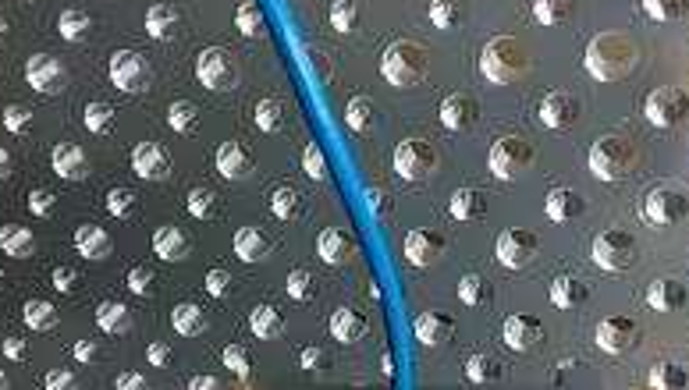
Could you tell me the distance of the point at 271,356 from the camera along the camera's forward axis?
252mm

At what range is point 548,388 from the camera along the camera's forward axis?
13.4 cm

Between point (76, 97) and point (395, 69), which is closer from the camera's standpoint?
point (395, 69)

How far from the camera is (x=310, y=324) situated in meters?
0.245

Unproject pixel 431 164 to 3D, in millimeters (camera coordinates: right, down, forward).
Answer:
(18, -6, 222)

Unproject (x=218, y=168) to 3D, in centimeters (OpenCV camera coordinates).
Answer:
(-2.7, -0.6, 23.5)

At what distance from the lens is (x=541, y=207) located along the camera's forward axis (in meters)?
0.215

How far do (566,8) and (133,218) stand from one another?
0.357 feet

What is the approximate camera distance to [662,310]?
0.216m

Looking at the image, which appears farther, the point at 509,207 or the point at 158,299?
the point at 158,299

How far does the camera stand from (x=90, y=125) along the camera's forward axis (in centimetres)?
24.1

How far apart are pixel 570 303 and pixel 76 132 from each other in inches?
4.50

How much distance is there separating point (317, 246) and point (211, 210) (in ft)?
0.085

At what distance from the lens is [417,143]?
223 millimetres

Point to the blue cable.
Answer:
(317, 129)

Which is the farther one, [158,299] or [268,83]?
[158,299]

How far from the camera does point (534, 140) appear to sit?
8.28 inches

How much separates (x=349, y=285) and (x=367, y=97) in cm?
4.4
